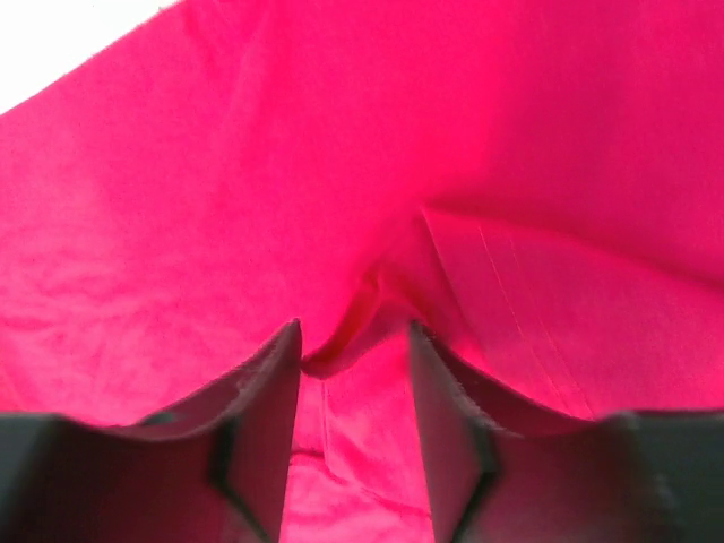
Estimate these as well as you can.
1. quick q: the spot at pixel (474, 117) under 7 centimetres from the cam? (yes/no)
No
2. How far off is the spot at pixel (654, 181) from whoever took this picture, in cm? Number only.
11.7
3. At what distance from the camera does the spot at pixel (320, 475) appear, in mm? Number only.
209
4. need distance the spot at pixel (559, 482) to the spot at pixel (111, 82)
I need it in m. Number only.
0.211
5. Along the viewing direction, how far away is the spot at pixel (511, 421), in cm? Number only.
7.1
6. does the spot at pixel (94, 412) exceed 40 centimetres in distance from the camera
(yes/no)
No
